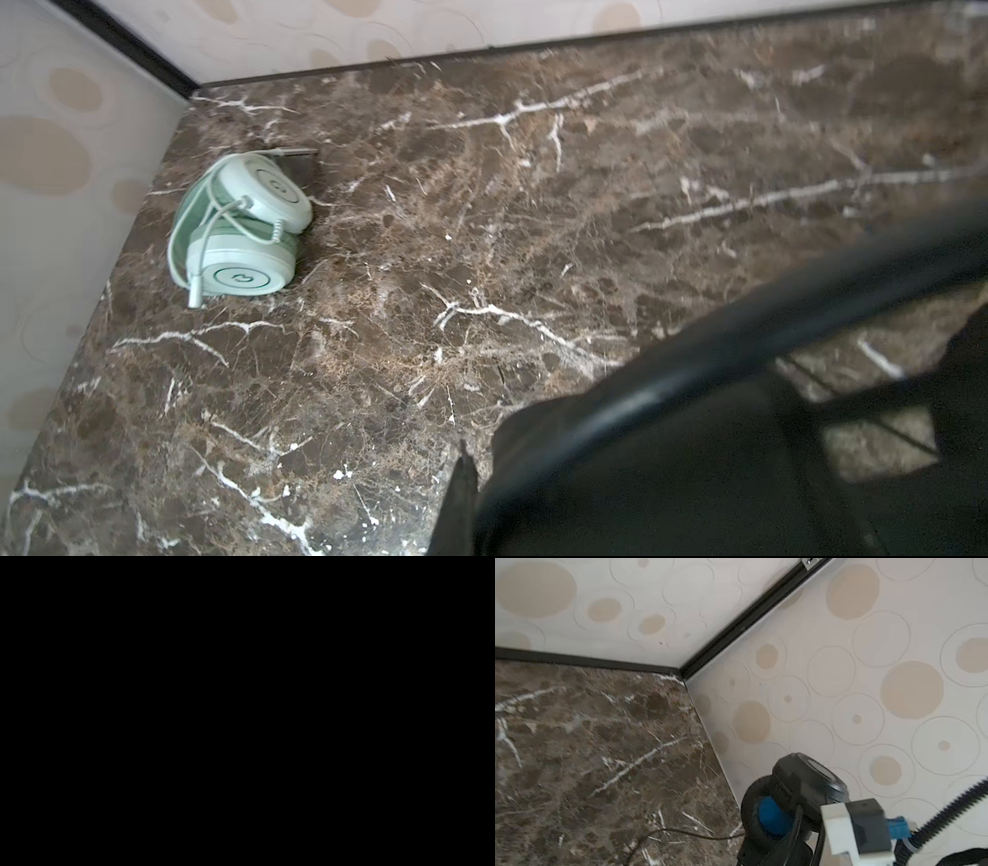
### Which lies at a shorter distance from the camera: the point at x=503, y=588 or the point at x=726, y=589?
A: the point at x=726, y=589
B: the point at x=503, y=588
B: the point at x=503, y=588

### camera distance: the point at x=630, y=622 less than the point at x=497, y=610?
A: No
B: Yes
A: No

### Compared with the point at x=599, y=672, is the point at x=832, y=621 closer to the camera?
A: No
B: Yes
A: No

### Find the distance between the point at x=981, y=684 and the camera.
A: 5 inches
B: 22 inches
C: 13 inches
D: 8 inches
B: 22 inches

